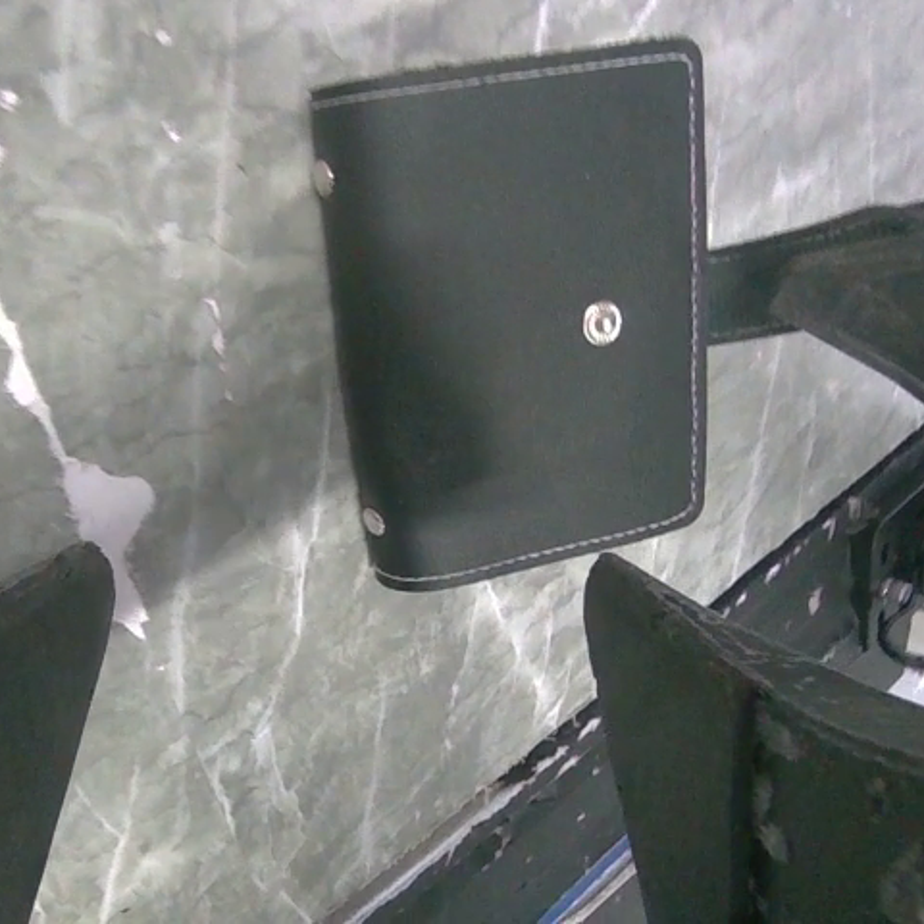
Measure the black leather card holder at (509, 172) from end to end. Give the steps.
Real span ≈ 10.2 cm
Endpoints: (499, 62), (563, 557)
Apparent span = √((563 − 499)² + (557 − 62)²) = 499 px
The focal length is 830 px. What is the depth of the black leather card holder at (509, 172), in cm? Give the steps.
Distance from the camera = focal length × real span / apparent span = 830 × 10.2 / 499 = 17.0 cm
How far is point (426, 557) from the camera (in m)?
0.179
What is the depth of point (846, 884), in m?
0.066
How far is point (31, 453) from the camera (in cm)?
14.6
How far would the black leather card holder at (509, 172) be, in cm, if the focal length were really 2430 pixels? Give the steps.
Distance from the camera = focal length × real span / apparent span = 2430 × 10.2 / 499 = 49.7 cm
